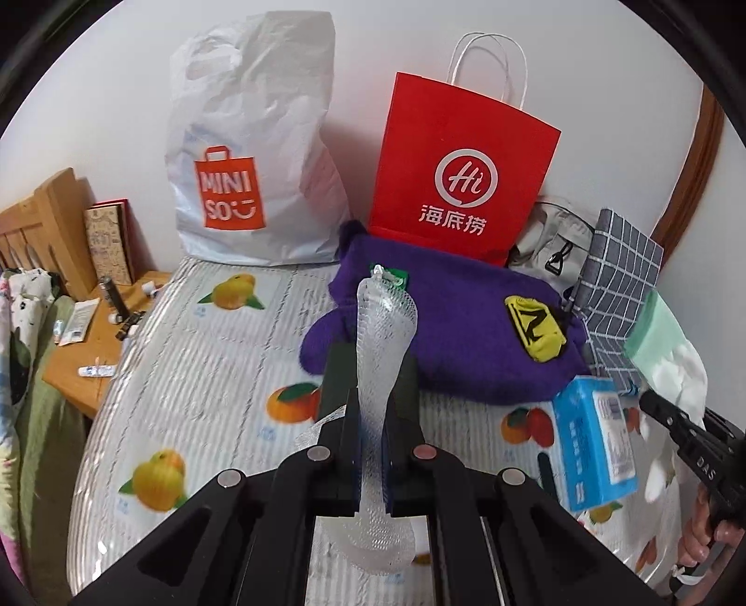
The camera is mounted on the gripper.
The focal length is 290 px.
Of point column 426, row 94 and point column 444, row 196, point column 444, row 196 is lower.
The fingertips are 13.7 centimetres off the table.
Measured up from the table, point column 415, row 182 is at 13.0 centimetres.
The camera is 25.8 centimetres above the table.
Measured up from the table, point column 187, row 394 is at 0.0 centimetres.
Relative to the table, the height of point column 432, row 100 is 24.3 centimetres.
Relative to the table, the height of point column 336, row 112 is 18.9 centimetres.
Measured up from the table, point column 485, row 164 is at 18.1 centimetres.
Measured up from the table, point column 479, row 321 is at 0.0 centimetres.
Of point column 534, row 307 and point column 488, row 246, point column 488, row 246 is higher.
